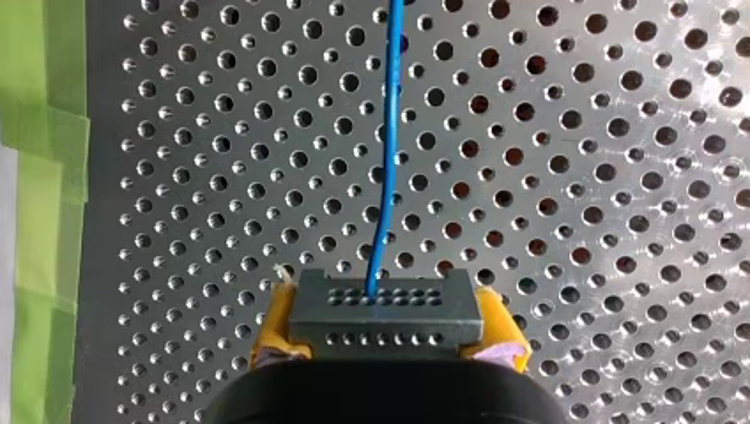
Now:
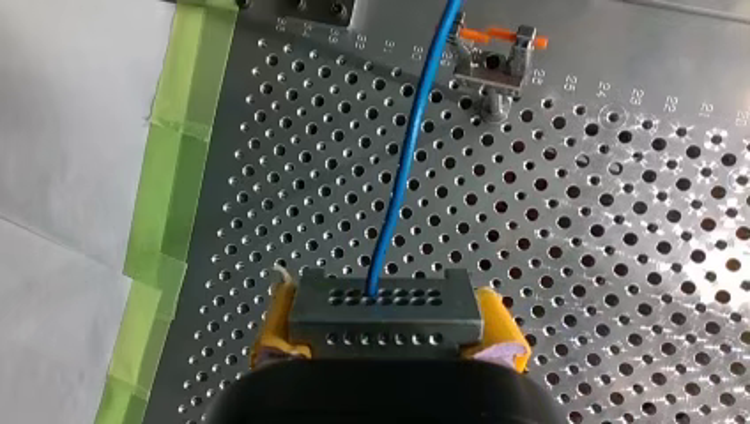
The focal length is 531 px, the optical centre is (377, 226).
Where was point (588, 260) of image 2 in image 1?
[695, 39]
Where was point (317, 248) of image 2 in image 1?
[276, 71]
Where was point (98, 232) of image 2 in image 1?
out of view
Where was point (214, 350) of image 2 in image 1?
[152, 238]
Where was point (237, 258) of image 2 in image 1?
[160, 101]
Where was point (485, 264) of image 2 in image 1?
[534, 66]
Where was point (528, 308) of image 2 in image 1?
[602, 124]
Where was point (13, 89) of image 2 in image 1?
out of view
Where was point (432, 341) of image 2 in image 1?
moved
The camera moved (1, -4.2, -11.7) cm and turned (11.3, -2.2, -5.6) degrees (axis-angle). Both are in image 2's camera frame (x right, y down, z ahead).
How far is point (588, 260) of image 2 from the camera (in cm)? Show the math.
Match in image 1: (695, 39)
Lens distortion: small
Without the rotation = (695, 39) rotated by (-11.3, 2.2, 5.6) degrees = (720, 179)
Shift in x = 720 - 588 = 132 px
Pixels from centre = 720 - 377 = 343 px
Depth = (focal length * move right - pixels from centre * move ahead) / shift = (531 * 1 - 343 * (-11.7)) / 132 = (531 - (-4013.1)) / 132 = 4544.1 / 132 = 34.4 cm
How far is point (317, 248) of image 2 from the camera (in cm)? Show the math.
Match in image 1: (276, 71)
Lens distortion: small
Without the rotation = (276, 71) rotated by (-11.3, 2.2, 5.6) degrees = (310, 173)
Shift in y = 173 - 248 = -75 px
Pixels from centre = 173 - 226 = -53 px
Depth = (focal length * move down - pixels from centre * move ahead) / shift = (531 * (-4.2) - (-53) * (-11.7)) / (-75) = (-2230.2 - 620.1) / (-75) = -2850.3 / (-75) = 38.0 cm
